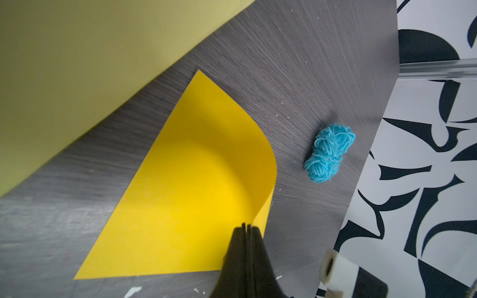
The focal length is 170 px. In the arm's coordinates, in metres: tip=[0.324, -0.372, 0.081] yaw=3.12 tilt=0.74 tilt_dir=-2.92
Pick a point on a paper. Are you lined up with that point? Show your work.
Paper: at (193, 194)
Where the gripper would land if it went straight down: (194, 191)
Offset right in the picture ≈ -0.002 m
Offset up in the picture ≈ -0.002 m
Picture right, in the arm's axes = (cos(yaw), sin(yaw)) = (cos(3.12), sin(3.12)) = (-1.000, 0.022)
Picture up, in the arm's axes = (-sin(yaw), cos(yaw)) = (-0.022, -1.000)
Move = offset right × picture right + offset up × picture up = -0.002 × (-1.000, 0.022) + (-0.002) × (-0.022, -1.000) = (0.002, 0.002) m
Goal = tip + move = (0.324, -0.372) + (0.002, 0.002) = (0.326, -0.370) m
Length of the move = √(0.002² + 0.002²) = 0.003 m
Lined up (within 0.02 m)? 0.003 < 0.02, so yes
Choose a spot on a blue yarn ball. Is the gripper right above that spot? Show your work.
Blue yarn ball: at (330, 155)
Where the gripper would land if it went straight down: (194, 191)
Offset right in the picture ≈ 0.182 m
Offset up in the picture ≈ -0.007 m, ignoring height (the point only appears above the landing spot because of the viewpoint)
Picture right, in the arm's axes = (cos(yaw), sin(yaw)) = (cos(3.12), sin(3.12)) = (-1.000, 0.022)
Picture up, in the arm's axes = (-sin(yaw), cos(yaw)) = (-0.022, -1.000)
Move = offset right × picture right + offset up × picture up = 0.182 × (-1.000, 0.022) + (-0.007) × (-0.022, -1.000) = (-0.182, 0.011) m
Goal = tip + move = (0.324, -0.372) + (-0.182, 0.011) = (0.142, -0.361) m
Length of the move = √((-0.182)² + 0.011²) = 0.182 m
Lined up (within 0.02 m)? 0.182 ≥ 0.02, so no
